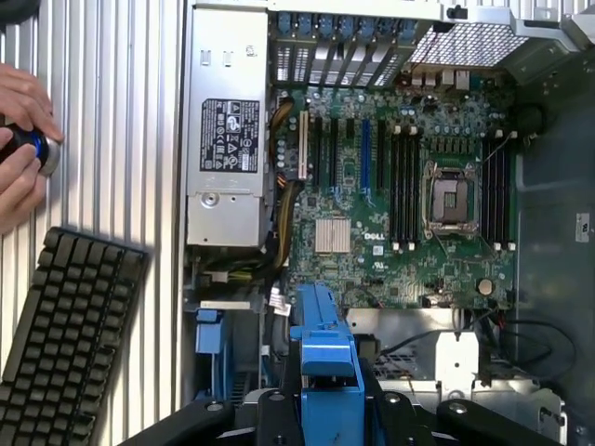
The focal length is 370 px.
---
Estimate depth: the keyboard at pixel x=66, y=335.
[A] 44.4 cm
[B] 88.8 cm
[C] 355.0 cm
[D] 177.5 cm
A
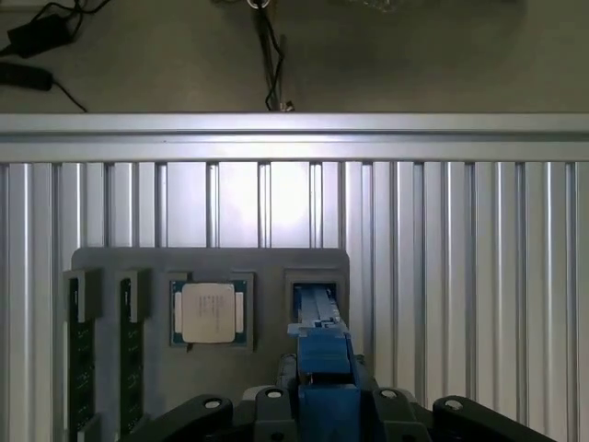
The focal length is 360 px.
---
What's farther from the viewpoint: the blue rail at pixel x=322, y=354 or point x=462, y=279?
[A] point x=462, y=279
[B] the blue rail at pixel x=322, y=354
A
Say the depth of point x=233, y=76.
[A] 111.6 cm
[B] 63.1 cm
A
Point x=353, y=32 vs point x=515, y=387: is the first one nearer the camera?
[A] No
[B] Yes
A
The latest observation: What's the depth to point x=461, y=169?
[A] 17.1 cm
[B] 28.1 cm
B
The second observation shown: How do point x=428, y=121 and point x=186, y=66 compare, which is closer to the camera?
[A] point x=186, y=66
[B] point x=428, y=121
B
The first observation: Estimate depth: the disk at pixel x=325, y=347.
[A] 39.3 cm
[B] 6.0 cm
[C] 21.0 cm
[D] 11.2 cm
D
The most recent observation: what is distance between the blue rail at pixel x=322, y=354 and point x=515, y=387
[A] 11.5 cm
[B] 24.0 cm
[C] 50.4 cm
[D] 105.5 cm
B
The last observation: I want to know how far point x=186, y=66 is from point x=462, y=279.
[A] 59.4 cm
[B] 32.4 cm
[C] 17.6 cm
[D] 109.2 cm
D
